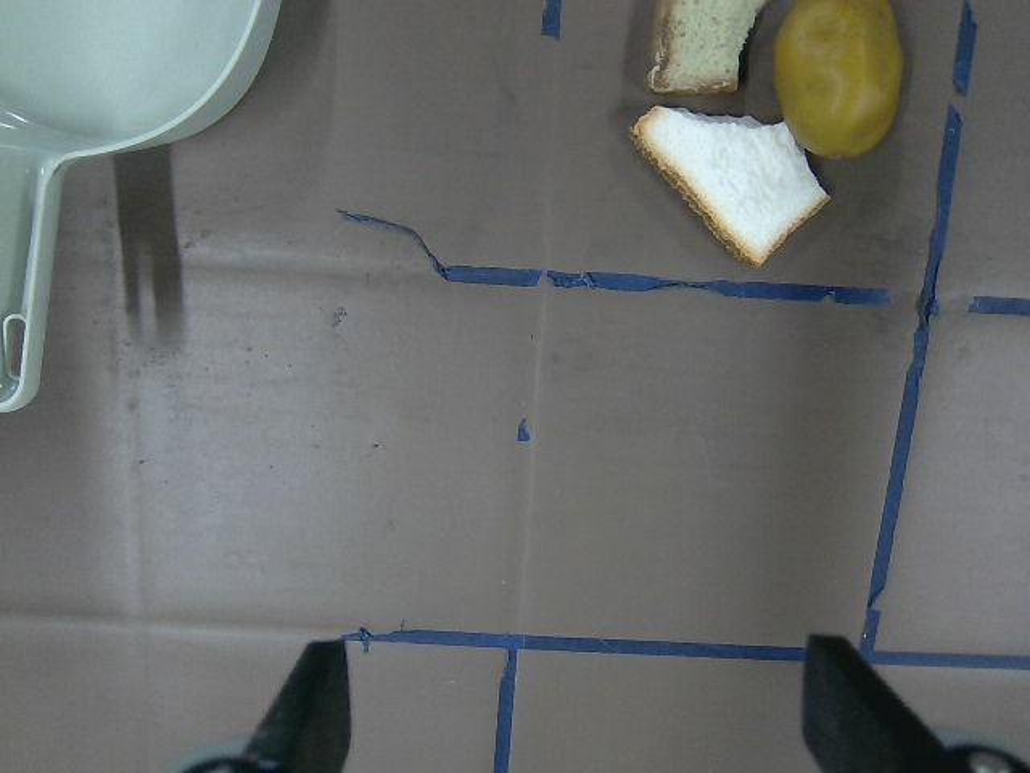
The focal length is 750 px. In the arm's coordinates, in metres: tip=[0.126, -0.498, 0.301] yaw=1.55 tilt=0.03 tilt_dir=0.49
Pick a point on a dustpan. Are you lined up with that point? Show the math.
Dustpan: at (102, 76)
Where the gripper would land: (531, 411)
Offset right in the picture ~ -0.240 m
Offset up in the picture ~ 0.201 m
Picture right, in the arm's axes = (cos(yaw), sin(yaw)) = (cos(1.55), sin(1.55)) = (0.021, 1.000)
Picture up, in the arm's axes = (-sin(yaw), cos(yaw)) = (-1.000, 0.021)
Move = offset right * picture right + offset up * picture up = -0.240 * (0.021, 1.000) + 0.201 * (-1.000, 0.021) = (-0.206, -0.236) m
Target = tip + move = (0.126, -0.498) + (-0.206, -0.236) = (-0.080, -0.734) m
Distance to move = sqrt((-0.206)**2 + (-0.236)**2) = 0.313 m
Lined up (within 0.02 m)? 0.313 >= 0.02, so no
